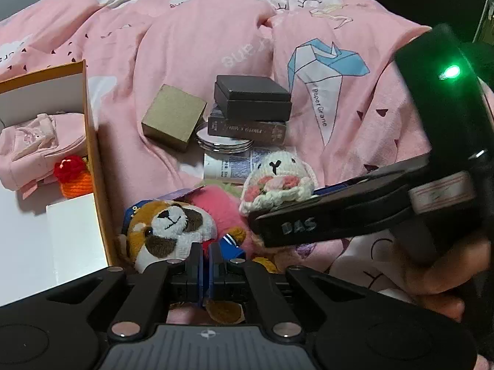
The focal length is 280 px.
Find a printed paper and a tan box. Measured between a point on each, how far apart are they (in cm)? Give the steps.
Printed paper: at (227, 166), depth: about 31.2 cm
Tan box: at (175, 117), depth: about 31.2 cm
Difference in the image plane: about 8.4 cm
Depth difference = 31.2 - 31.2 = 0.0 cm
Total distance = sqrt(difference in the image plane^2 + depth difference^2) = sqrt(8.4^2 + 0.0^2) = 8.4 cm
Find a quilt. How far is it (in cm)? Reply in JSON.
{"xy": [169, 31], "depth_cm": 40.3}
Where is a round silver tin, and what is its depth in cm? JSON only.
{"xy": [224, 142], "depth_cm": 30.5}
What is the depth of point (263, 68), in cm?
34.4
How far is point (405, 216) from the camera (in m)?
0.099
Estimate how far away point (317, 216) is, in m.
0.128
